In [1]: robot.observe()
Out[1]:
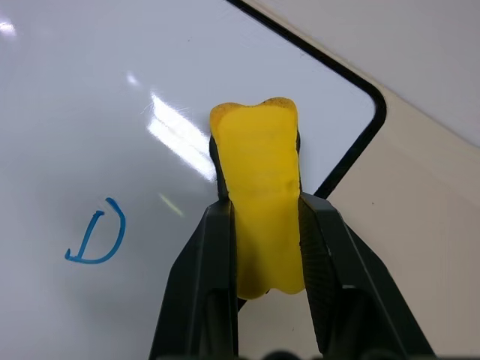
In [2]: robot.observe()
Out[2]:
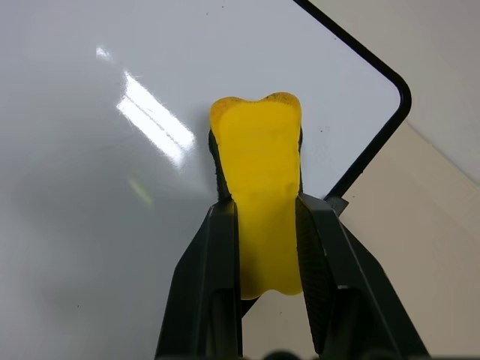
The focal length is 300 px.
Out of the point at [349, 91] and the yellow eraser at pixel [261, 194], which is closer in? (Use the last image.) The yellow eraser at pixel [261, 194]
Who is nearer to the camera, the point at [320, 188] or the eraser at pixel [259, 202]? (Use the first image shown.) The eraser at pixel [259, 202]
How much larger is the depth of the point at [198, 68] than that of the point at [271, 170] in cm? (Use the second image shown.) 2.6 centimeters
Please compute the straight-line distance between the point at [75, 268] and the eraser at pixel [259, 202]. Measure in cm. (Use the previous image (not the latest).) 8.9 centimeters
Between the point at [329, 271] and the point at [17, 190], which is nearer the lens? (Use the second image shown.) The point at [329, 271]
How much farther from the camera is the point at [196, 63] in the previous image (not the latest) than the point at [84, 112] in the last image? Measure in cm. 2.1 centimeters
